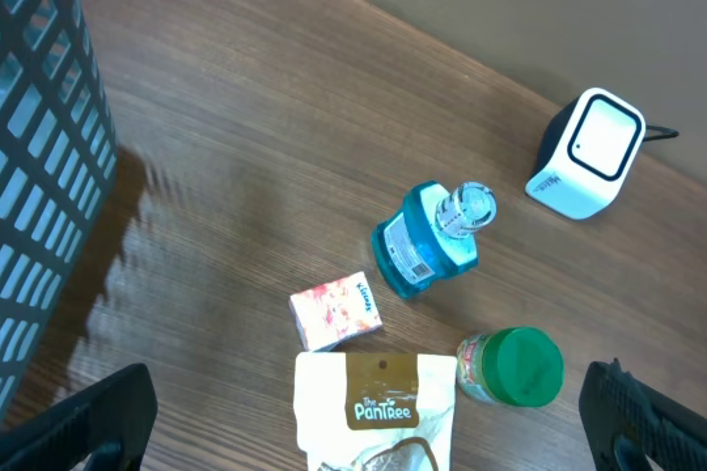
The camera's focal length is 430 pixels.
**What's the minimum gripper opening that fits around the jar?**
6.1 centimetres

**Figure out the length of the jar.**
9.1 centimetres

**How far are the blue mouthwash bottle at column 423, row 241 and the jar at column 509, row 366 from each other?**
13.2 centimetres

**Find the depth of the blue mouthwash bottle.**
32.2 centimetres

